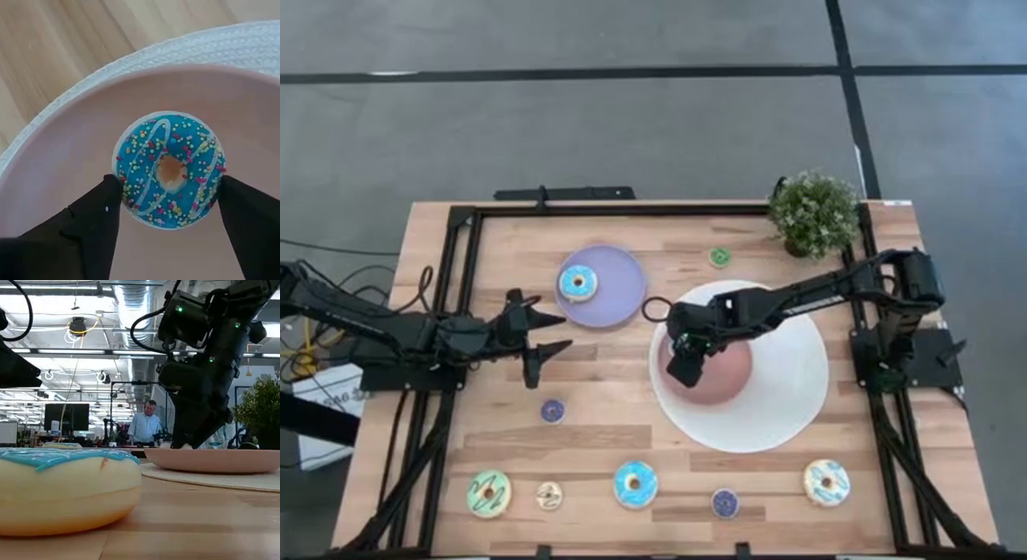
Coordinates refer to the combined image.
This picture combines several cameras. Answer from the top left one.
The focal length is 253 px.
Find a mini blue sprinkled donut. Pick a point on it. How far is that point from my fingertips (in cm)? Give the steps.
Where the fingertips would meet: pixel (167, 185), depth ≈ 10.9 cm
Mini blue sprinkled donut: pixel (168, 170), depth ≈ 10.0 cm
Forward = object depth - fingertip depth = 10.0 - 10.9 = -0.9 cm
Right of the fingertips ≈ 0.0 cm
Down from the fingertips ≈ -0.7 cm
Distance = √(forward² + right² + down²) = √((-0.9)² + 0.0² + (-0.7)²) = 1.1 cm
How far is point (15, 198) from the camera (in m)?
0.122
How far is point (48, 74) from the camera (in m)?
0.148
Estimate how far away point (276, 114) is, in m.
0.110
